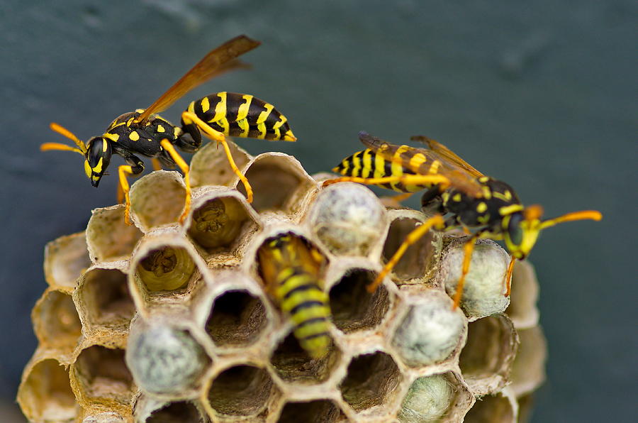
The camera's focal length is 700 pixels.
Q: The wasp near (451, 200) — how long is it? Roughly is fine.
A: approx. 19 mm
